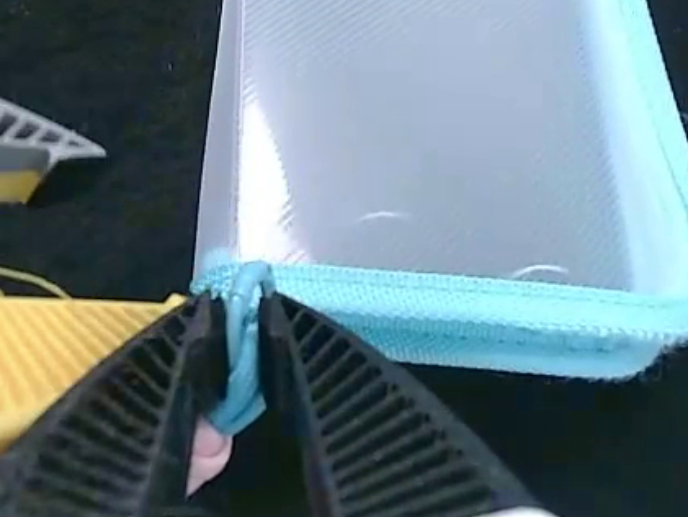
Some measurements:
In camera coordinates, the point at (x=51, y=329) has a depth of 4.3 in.
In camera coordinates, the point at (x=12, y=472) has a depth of 3.3 in.
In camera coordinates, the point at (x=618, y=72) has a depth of 9.0 in.
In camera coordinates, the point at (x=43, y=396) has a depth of 3.9 in.
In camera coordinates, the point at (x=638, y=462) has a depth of 8.2 in.
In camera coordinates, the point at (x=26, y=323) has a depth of 4.2 in.
